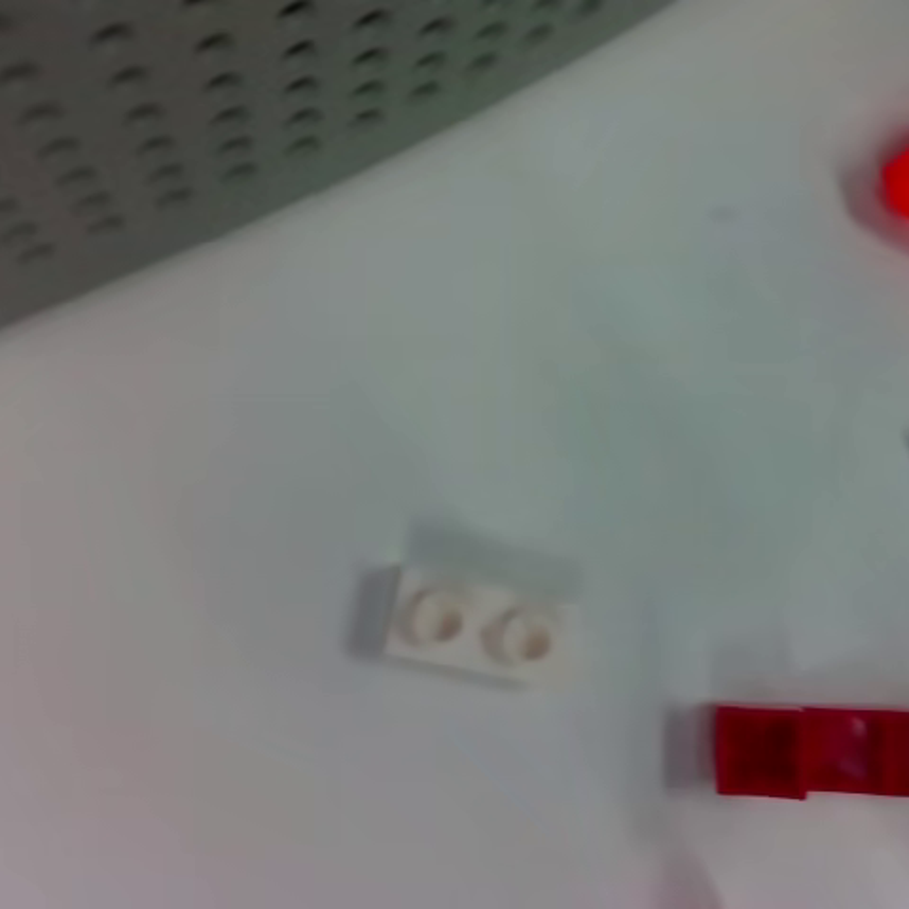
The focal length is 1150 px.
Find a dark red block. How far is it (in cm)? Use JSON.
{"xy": [841, 748], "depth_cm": 21.6}
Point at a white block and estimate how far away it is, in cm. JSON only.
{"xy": [472, 625], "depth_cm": 20.0}
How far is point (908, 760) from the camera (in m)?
0.216
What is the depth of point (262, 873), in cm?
19.6
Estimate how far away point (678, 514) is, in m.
0.220
